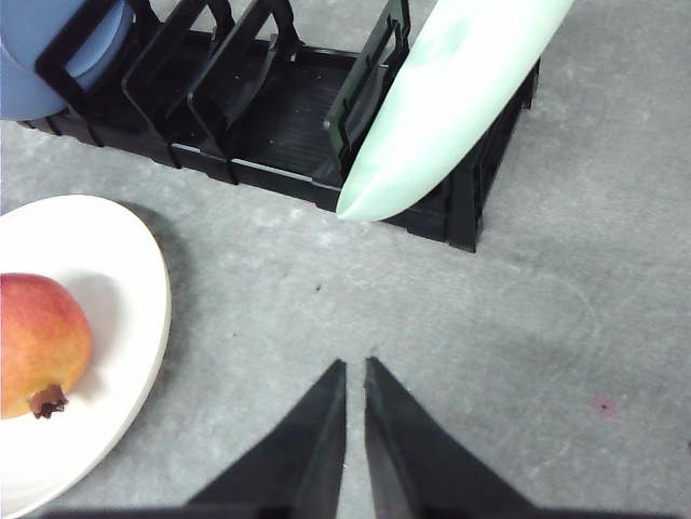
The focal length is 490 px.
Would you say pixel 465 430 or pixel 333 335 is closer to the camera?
pixel 465 430

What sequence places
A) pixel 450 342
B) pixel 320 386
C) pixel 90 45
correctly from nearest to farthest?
pixel 320 386, pixel 450 342, pixel 90 45

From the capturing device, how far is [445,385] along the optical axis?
0.811 feet

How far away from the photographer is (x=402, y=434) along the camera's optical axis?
87 mm

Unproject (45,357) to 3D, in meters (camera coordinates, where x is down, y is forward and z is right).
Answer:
(0.052, 0.256, -0.162)

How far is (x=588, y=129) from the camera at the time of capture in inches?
11.53

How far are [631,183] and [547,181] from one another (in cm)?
4.3

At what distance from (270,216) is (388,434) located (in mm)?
247

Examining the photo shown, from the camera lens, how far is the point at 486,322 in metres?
0.256

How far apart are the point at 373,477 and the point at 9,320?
0.227 m

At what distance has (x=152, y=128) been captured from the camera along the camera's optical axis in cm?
32.4

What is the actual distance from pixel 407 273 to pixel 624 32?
0.706ft

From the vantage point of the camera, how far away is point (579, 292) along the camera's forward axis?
9.95 inches

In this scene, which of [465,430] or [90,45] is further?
[90,45]

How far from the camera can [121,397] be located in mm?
281

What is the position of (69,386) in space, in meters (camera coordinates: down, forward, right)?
(0.072, 0.277, -0.161)

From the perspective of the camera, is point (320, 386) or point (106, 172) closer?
point (320, 386)

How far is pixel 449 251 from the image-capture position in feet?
0.916

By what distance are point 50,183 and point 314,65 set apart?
225mm

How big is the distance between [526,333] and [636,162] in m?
0.120

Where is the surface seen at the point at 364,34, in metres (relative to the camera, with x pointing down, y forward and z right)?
(-0.170, 0.373, 0.007)

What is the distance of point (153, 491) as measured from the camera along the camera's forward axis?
0.846 feet

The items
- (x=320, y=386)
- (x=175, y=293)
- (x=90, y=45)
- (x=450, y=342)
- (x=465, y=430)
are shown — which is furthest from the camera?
(x=90, y=45)
